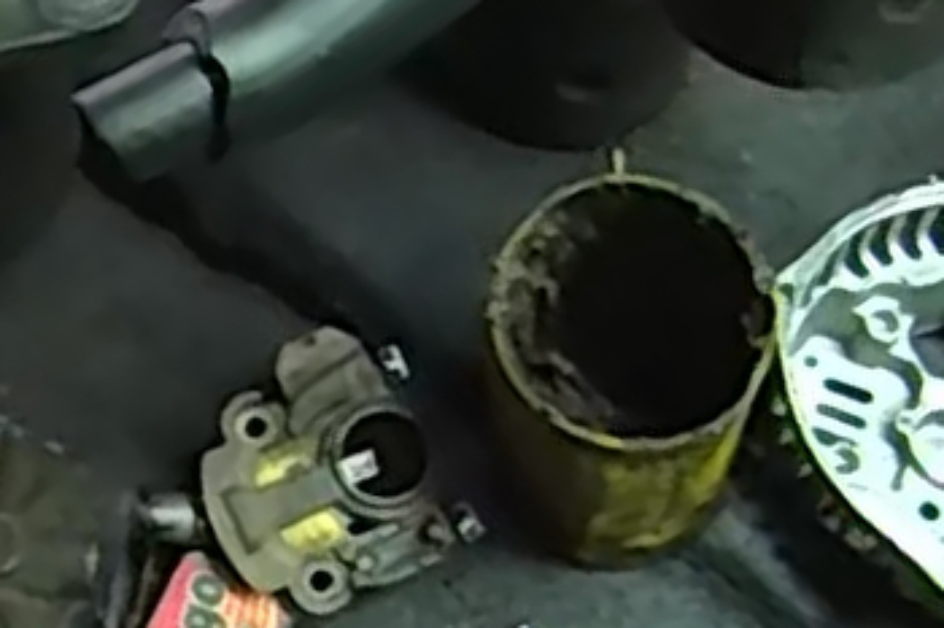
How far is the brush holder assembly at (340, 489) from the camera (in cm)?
50.0
